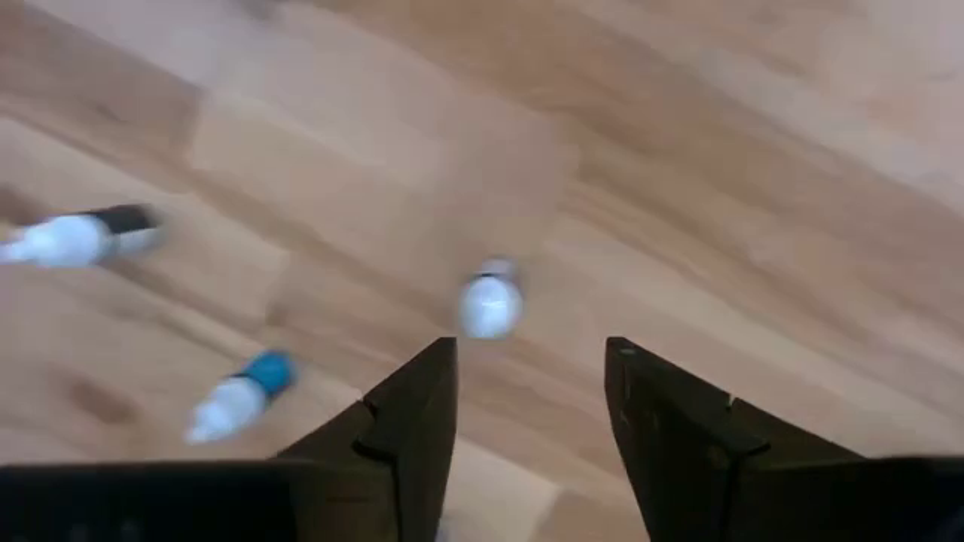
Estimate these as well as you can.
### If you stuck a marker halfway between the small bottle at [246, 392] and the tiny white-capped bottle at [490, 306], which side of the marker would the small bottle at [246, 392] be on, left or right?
Left.

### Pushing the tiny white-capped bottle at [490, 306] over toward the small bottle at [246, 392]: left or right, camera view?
Left.

